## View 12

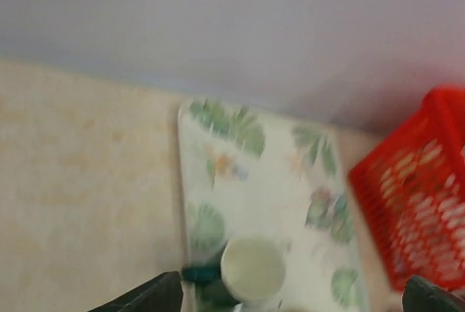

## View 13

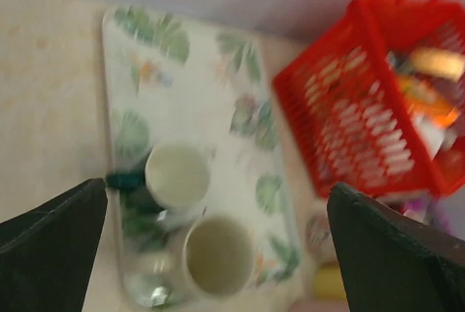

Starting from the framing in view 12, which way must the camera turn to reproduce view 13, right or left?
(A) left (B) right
B
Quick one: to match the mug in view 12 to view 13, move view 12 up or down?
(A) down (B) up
B
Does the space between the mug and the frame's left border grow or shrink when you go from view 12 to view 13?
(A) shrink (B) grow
A
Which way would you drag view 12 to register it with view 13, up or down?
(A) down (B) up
B
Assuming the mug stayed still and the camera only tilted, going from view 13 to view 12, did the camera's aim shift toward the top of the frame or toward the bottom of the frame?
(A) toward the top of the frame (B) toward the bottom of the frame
A
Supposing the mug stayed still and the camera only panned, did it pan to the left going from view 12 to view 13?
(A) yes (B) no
B
